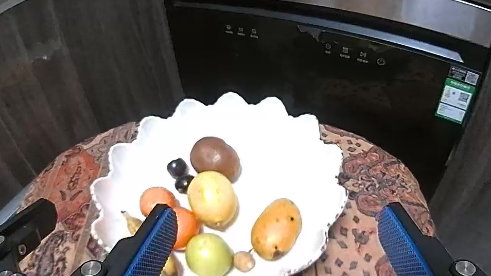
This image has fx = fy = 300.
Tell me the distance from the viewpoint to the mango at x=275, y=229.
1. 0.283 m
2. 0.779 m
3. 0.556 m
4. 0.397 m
1.
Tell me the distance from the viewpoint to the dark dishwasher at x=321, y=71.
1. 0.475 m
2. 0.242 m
1.
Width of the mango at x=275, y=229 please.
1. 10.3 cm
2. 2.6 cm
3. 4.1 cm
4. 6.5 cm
4.
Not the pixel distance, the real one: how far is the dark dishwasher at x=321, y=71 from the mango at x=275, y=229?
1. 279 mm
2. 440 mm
1.
